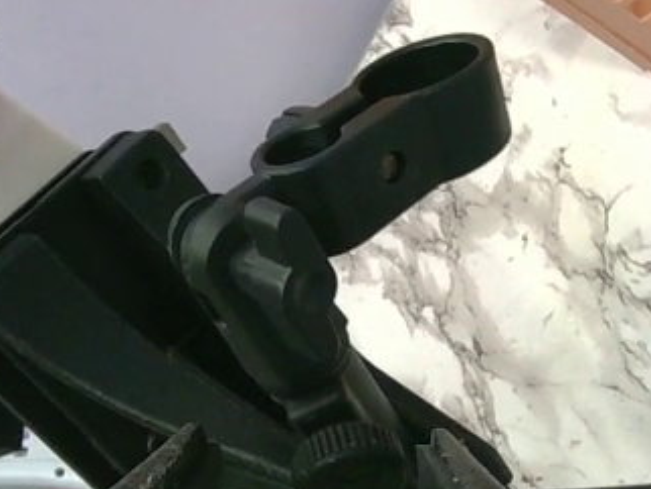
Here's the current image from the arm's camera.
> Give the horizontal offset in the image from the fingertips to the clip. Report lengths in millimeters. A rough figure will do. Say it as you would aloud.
right: fourteen millimetres
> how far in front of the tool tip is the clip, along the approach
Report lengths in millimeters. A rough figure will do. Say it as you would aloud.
forty millimetres
